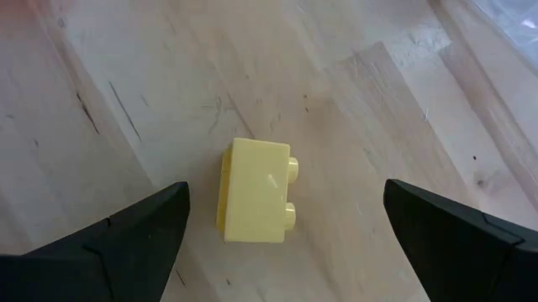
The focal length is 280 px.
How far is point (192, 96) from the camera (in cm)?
11.3
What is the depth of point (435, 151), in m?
0.14
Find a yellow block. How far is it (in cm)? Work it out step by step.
Position in the image: (254, 192)
Endpoints: (254, 242), (260, 141)
Size in the image = sqrt((260 - 254)**2 + (242 - 141)**2) = 101 px
Real size ~ 3.0 cm
Distance = focal length * real size / size in the image = 280 * 3.0 / 101 = 8.3 cm
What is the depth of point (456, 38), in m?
0.16
